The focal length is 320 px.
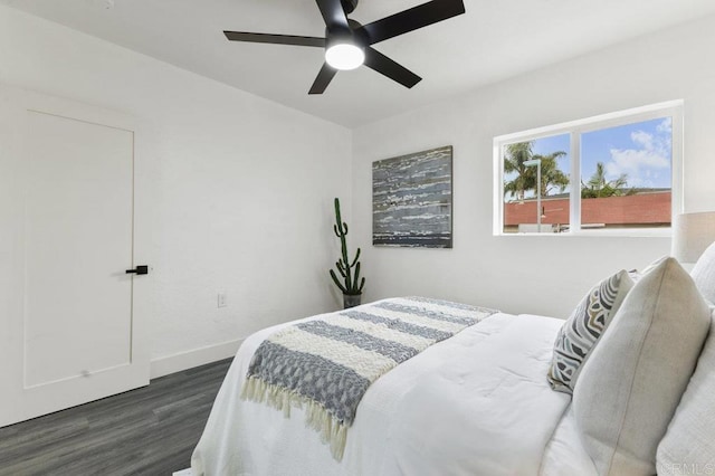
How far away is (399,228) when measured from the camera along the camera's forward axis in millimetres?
3609

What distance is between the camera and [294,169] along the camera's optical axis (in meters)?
3.54

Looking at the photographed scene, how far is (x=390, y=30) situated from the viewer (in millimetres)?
1665

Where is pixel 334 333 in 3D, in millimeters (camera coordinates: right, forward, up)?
(-115, 1597, -479)

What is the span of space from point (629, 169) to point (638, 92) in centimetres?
54

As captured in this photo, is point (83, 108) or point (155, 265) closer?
point (83, 108)

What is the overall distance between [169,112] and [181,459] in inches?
98.2

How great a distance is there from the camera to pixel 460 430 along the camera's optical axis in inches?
33.5

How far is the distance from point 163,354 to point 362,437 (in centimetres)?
227

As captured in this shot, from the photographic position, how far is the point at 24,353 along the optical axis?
197 centimetres

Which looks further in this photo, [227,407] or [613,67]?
[613,67]

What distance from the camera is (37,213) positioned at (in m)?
2.02

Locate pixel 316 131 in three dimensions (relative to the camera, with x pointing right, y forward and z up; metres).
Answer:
(-0.48, 3.75, 1.26)

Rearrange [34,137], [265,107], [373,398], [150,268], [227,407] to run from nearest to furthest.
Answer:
1. [373,398]
2. [227,407]
3. [34,137]
4. [150,268]
5. [265,107]

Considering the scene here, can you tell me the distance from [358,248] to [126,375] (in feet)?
8.41

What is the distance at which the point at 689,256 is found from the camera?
171cm

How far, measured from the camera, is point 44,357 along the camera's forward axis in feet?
6.68

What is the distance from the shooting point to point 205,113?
285 cm

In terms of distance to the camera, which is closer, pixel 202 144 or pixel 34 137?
pixel 34 137

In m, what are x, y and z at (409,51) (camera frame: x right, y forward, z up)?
(0.39, 2.38, 1.39)

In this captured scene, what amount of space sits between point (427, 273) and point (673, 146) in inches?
83.0

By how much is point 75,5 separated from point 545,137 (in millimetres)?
3507

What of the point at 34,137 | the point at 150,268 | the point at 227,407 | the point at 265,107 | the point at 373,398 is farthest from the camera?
the point at 265,107
